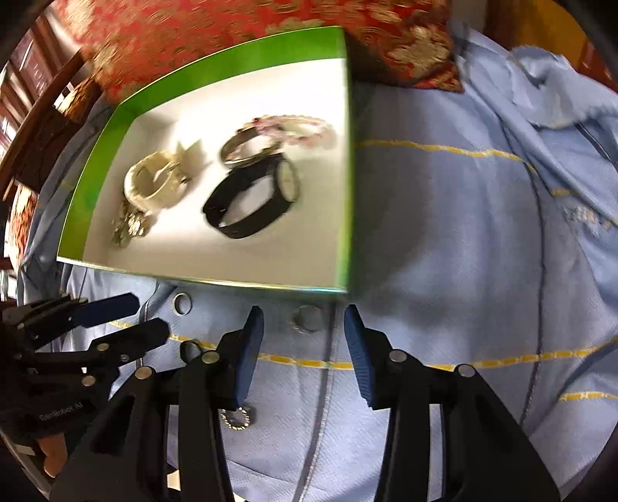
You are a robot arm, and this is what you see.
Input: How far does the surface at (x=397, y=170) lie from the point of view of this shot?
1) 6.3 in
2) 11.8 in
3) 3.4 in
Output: 1)
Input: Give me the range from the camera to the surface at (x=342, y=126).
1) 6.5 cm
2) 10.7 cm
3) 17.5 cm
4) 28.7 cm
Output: 3)
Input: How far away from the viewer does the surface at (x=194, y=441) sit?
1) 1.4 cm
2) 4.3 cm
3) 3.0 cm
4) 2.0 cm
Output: 2)
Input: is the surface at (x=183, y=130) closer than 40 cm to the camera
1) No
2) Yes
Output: 2)
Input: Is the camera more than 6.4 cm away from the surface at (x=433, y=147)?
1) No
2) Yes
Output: 2)
